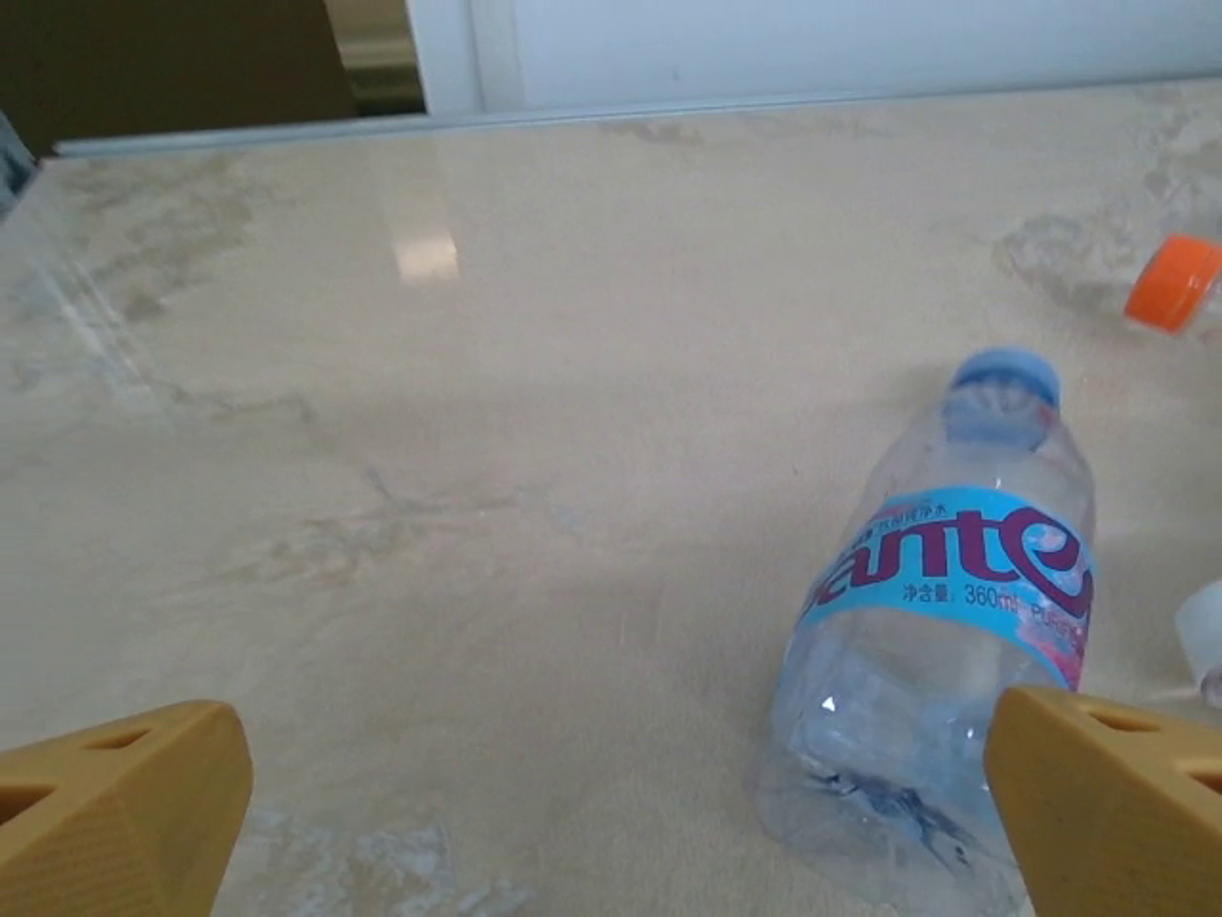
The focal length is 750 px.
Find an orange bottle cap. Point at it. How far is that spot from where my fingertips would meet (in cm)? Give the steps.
Where the fingertips would meet: at (609, 725), depth ≈ 9.4 cm
Orange bottle cap: at (1173, 281), depth ≈ 24.2 cm
Ahead = object depth − fingertip depth = 24.2 − 9.4 = 14.8 cm
Right of the fingertips ≈ 18.6 cm
Down from the fingertips ≈ -9.1 cm
Total distance = √(ahead² + right² + down²) = √(14.8² + 18.6² + (-9.1)²) = 25.5 cm
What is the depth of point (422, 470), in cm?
24.8
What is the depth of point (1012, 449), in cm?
16.7
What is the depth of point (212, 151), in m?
0.39
